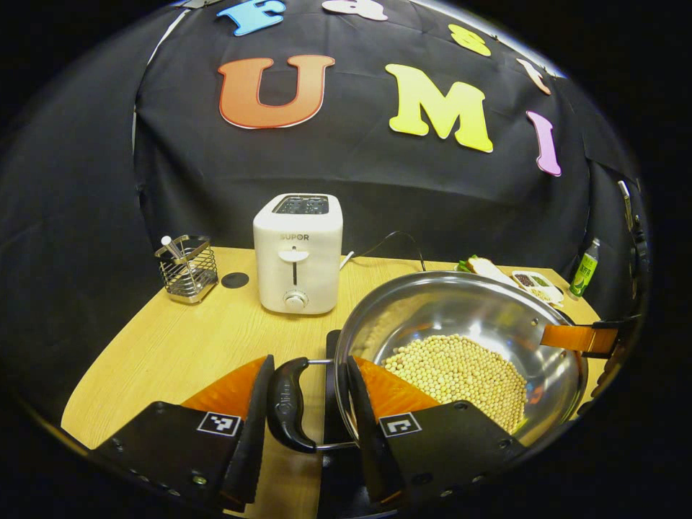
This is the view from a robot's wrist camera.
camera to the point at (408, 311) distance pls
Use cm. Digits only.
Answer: 23.6
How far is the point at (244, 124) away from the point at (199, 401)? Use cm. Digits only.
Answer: 60.5
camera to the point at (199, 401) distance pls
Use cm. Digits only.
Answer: 7.2
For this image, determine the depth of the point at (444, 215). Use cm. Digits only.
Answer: 60.7
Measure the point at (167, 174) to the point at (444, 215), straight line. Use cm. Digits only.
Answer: 77.8
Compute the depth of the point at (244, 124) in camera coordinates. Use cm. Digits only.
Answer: 43.1
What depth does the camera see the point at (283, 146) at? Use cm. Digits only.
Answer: 48.1
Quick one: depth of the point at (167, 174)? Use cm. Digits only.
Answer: 43.8
